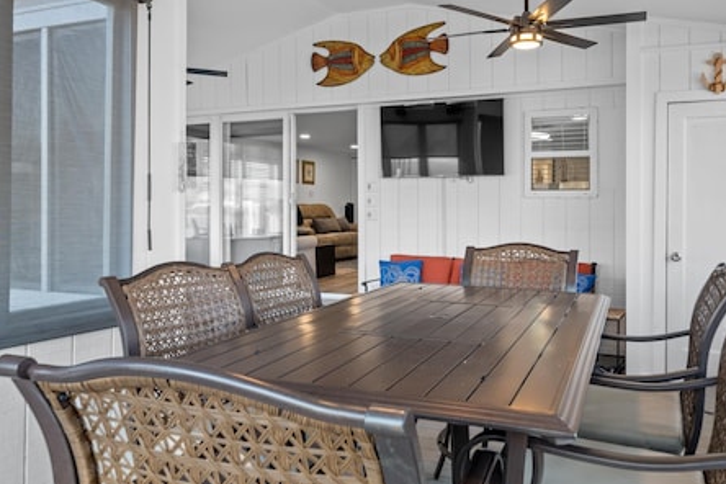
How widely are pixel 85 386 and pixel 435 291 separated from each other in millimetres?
2245

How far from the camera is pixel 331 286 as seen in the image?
8.55 metres

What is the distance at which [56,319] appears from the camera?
2.48 m

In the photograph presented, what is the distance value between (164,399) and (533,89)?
4628 millimetres

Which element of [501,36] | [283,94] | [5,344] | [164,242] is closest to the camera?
[5,344]

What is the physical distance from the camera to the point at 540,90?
4889mm

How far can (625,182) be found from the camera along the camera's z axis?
179 inches

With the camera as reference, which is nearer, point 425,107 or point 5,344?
point 5,344

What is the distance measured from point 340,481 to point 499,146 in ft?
15.2

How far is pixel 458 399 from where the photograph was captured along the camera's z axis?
135 centimetres

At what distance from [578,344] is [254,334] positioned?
1073mm

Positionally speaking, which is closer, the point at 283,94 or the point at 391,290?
the point at 391,290

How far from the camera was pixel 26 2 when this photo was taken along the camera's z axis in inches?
90.9

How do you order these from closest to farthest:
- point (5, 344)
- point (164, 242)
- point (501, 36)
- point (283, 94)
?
point (5, 344), point (164, 242), point (501, 36), point (283, 94)

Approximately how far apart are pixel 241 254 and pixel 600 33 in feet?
14.0

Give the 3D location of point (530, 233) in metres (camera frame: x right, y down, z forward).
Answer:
(1.48, -0.08, 5.09)

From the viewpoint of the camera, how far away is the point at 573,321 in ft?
7.26

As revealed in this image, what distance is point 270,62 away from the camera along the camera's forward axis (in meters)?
6.06

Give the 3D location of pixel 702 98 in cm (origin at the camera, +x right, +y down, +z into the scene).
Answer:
(244, -103, 398)

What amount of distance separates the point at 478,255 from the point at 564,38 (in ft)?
4.69

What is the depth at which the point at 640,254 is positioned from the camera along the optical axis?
422 cm

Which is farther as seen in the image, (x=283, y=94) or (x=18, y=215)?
(x=283, y=94)

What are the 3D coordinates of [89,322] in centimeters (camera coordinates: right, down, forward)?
(-112, 33, 259)
